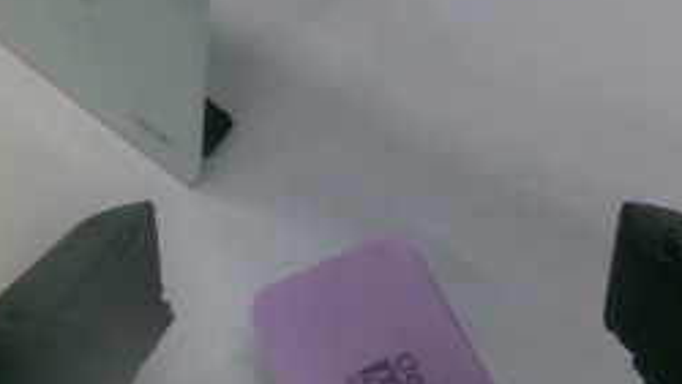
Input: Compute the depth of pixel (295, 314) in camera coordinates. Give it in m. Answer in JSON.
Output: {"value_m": 0.160}
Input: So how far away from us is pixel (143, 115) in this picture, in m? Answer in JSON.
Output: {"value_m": 0.208}
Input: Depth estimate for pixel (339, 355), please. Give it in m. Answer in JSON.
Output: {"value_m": 0.154}
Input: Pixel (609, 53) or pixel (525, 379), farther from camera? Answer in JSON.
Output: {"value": "pixel (609, 53)"}
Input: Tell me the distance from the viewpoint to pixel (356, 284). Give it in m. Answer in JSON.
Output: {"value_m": 0.163}
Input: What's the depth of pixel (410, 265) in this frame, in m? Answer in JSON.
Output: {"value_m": 0.165}
